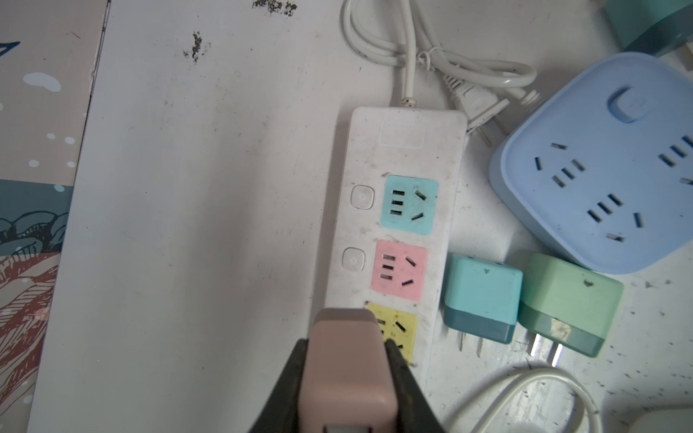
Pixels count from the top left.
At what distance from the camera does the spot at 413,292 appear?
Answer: 16.2 cm
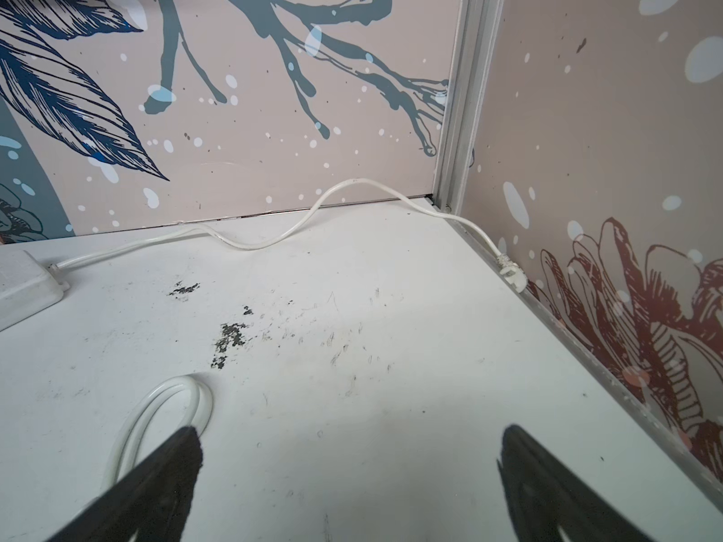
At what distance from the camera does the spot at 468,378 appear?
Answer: 24.1 cm
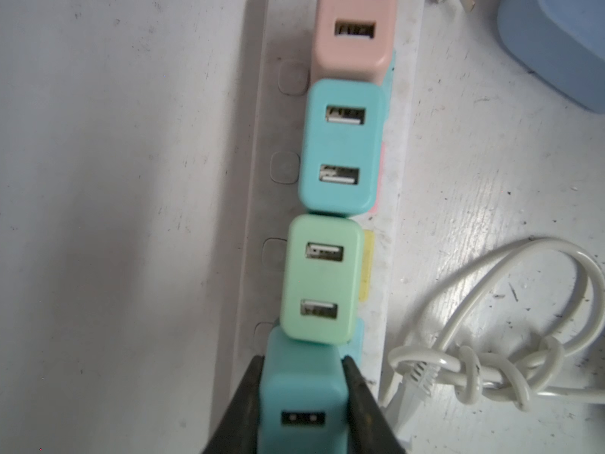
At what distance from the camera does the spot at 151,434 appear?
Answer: 17.6 cm
